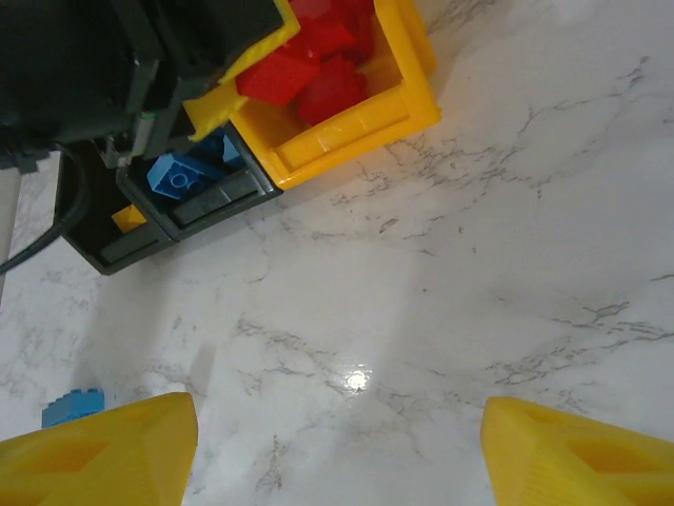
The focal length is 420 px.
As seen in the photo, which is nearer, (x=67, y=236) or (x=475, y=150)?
(x=475, y=150)

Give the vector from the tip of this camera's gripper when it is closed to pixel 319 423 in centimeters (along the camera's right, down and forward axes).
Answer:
(-1.2, 7.3, 17.8)

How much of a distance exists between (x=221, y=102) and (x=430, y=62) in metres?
0.135

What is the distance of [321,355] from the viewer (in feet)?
0.922

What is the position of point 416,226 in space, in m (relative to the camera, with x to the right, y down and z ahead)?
(0.050, -0.019, 0.259)

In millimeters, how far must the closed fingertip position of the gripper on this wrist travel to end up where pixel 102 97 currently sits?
146

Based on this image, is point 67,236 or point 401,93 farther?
point 67,236

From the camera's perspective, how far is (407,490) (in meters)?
0.230

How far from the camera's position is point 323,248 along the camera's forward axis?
0.978 feet

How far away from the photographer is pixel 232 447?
31.1cm

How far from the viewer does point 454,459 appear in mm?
219

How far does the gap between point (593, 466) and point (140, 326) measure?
1.376 feet

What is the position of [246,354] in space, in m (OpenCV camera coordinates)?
(-0.070, 0.076, 0.321)

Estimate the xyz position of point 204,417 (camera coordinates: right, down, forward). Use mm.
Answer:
(-107, 131, 334)

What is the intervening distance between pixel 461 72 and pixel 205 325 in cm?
27.7

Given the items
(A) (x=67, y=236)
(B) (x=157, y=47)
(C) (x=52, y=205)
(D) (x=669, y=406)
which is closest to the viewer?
(B) (x=157, y=47)

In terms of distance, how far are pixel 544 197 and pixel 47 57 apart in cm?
22.7

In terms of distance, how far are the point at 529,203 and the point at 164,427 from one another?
20.8 cm

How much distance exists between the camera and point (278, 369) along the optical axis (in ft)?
0.984

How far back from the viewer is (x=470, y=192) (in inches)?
9.58

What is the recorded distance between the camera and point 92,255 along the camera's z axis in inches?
15.86

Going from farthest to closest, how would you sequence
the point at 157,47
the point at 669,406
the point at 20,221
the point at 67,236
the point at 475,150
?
the point at 20,221 > the point at 67,236 > the point at 475,150 > the point at 669,406 > the point at 157,47

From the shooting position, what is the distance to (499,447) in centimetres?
8.5

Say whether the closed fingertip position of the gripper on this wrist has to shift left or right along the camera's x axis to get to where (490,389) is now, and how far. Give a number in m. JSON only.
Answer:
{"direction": "right", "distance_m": 0.080}

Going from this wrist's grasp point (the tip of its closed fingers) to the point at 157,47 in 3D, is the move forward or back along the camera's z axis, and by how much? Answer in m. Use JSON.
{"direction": "forward", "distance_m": 0.049}

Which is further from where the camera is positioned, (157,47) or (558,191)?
(558,191)

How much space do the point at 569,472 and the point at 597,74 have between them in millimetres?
226
